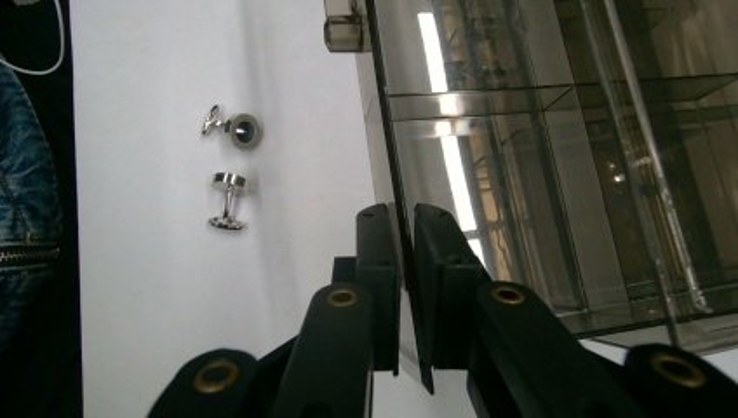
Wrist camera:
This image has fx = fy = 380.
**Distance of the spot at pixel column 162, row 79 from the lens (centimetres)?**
20.1 centimetres or so.

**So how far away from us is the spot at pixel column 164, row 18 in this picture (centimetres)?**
About 20.7 centimetres.

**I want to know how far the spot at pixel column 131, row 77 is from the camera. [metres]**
The spot at pixel column 131, row 77 sits about 0.199 metres away.

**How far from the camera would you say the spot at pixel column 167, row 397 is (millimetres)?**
51 millimetres, roughly.

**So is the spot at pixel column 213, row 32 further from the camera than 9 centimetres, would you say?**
yes

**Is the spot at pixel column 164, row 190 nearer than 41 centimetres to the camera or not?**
yes

